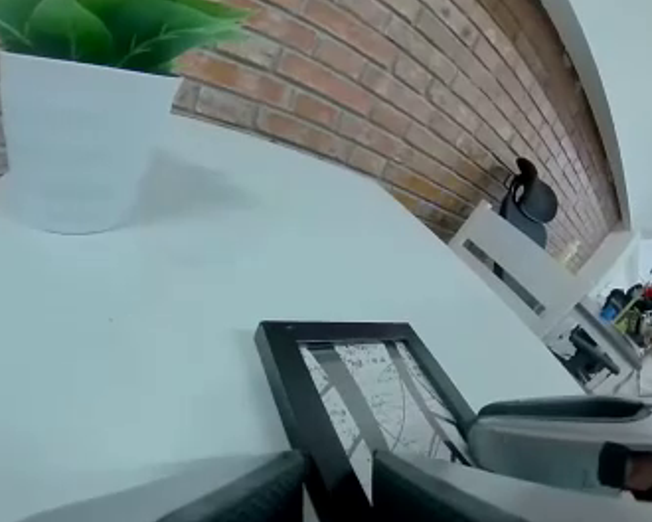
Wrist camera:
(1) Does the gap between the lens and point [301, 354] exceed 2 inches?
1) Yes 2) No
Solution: 1
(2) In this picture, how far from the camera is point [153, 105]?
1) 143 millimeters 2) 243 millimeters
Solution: 1
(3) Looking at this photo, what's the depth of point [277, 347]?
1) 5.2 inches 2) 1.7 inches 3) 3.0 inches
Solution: 1
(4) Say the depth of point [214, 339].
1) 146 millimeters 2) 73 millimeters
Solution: 1
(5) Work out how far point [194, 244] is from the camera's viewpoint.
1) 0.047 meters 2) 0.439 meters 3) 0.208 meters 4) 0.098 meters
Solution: 3
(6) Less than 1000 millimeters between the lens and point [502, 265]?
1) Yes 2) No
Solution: 1
